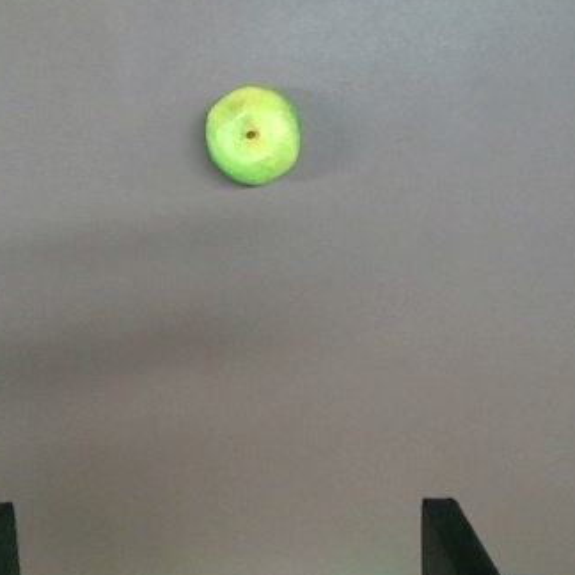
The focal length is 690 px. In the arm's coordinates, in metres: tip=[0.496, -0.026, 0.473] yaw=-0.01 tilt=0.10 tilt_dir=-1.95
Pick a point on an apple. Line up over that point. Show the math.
Apple: pixel (252, 135)
Where the gripper would land: (267, 219)
Gap right in the picture: about -0.010 m
Gap up in the picture: about 0.077 m
Picture right, in the arm's axes = (cos(yaw), sin(yaw)) = (cos(-0.01), sin(-0.01)) = (1.000, -0.010)
Picture up, in the arm's axes = (-sin(yaw), cos(yaw)) = (0.010, 1.000)
Move = gap right * picture right + gap up * picture up = -0.010 * (1.000, -0.010) + 0.077 * (0.010, 1.000) = (-0.009, 0.077) m
Target = tip + move = (0.496, -0.026) + (-0.009, 0.077) = (0.487, 0.051) m
Length of the move = sqrt((-0.009)^2 + 0.077^2) = 0.078 m
Lined up before moving (within 0.02 m)? 0.078 >= 0.02, so no
